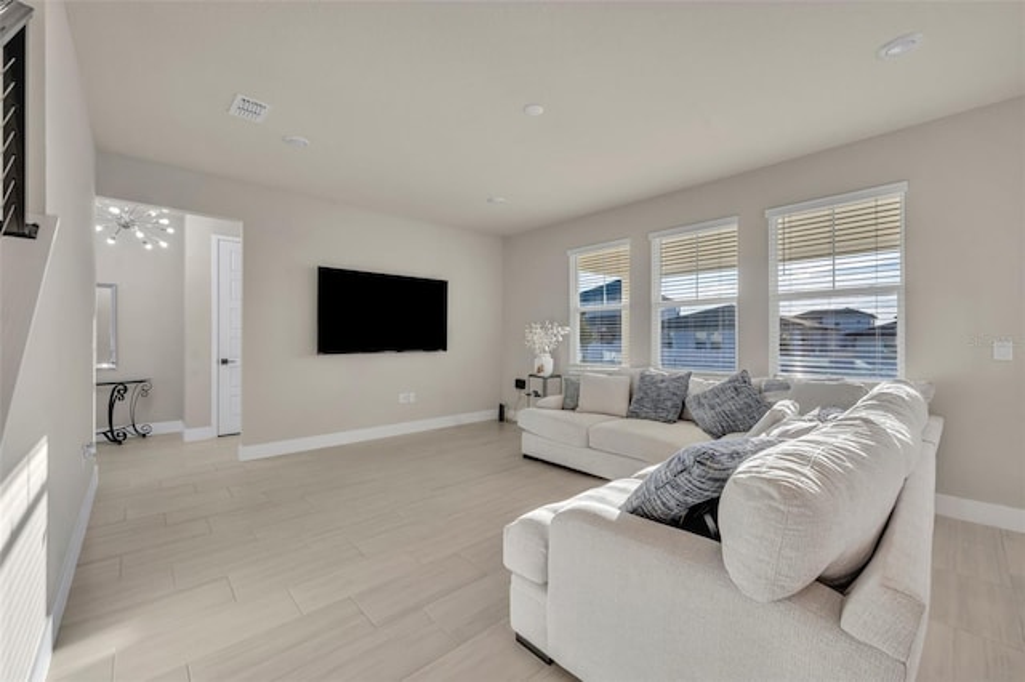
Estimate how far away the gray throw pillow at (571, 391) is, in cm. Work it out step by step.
Opposite edges: (571, 375), (569, 410)
True size ≈ 34.7 cm
Size in pixels = √((571 − 569)² + (410 − 375)²) = 35 px
Focal length ≈ 450 px
Distance from the camera = focal length × true size / size in pixels = 450 × 34.7 / 35 = 446.1 cm
